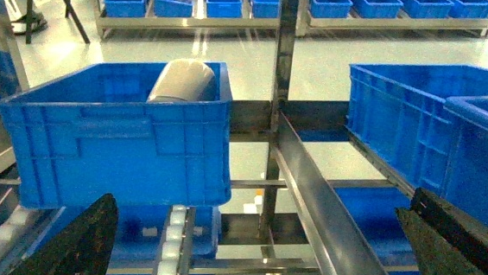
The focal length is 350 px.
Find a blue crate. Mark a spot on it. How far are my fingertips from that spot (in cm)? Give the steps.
Where the fingertips would meet: pixel (264, 208), depth ≈ 10.0 cm
Blue crate: pixel (121, 137), depth ≈ 47.4 cm
Forward = object depth - fingertip depth = 47.4 - 10.0 = 37.4 cm
Right of the fingertips ≈ -16.0 cm
Down from the fingertips ≈ -1.2 cm
Total distance = sqrt(forward^2 + right^2 + down^2) = sqrt(37.4^2 + (-16.0)^2 + (-1.2)^2) = 40.7 cm
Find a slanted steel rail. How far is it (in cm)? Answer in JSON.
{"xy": [320, 215], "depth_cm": 52.1}
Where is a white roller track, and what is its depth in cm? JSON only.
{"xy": [170, 257], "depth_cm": 44.2}
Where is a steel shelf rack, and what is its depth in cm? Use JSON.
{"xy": [282, 60], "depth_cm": 85.0}
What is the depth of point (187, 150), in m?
0.493
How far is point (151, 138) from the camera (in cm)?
48.3
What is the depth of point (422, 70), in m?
0.912
